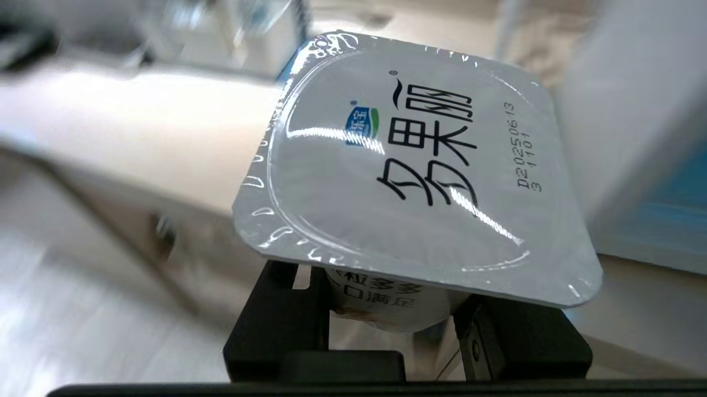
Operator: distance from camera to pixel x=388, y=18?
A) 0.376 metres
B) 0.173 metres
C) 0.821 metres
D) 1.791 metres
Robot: C) 0.821 metres
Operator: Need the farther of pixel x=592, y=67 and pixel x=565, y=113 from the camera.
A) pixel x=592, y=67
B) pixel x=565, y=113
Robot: B) pixel x=565, y=113
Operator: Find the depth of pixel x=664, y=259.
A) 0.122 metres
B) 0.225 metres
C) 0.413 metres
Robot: C) 0.413 metres
